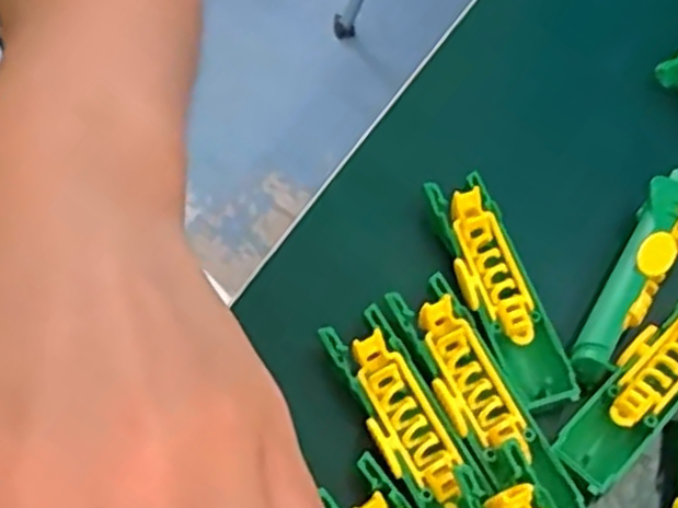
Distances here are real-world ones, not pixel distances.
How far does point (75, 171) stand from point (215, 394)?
0.191 feet

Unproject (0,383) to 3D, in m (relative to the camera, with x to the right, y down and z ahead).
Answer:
(-0.058, 0.022, 0.139)

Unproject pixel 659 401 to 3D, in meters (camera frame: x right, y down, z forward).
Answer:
(0.086, 0.039, 0.210)

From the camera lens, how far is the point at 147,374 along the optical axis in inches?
5.84

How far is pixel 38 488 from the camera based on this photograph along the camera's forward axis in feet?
0.416

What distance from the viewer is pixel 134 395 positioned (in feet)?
0.471

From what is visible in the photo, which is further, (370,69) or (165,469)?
(370,69)

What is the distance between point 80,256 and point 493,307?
116 millimetres

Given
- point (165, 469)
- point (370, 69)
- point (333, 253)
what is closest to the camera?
point (165, 469)

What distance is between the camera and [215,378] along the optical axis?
0.158 m

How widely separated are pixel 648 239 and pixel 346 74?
1.222 metres

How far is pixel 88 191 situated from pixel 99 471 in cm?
6.5

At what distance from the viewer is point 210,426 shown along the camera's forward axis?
5.85 inches

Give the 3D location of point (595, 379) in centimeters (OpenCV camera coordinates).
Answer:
(7.0, 3.4, 21.6)

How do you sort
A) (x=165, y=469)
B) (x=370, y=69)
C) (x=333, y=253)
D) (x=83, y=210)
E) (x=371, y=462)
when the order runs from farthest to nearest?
(x=370, y=69) > (x=333, y=253) > (x=371, y=462) > (x=83, y=210) > (x=165, y=469)

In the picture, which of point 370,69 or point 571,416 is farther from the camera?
point 370,69

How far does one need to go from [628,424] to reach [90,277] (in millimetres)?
140

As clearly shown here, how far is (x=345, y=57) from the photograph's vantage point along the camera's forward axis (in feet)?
4.624

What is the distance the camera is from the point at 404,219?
0.262m

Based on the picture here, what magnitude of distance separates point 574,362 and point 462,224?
0.052 metres

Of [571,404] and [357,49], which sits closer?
[571,404]

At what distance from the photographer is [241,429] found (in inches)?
6.06

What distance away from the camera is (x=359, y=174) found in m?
0.270
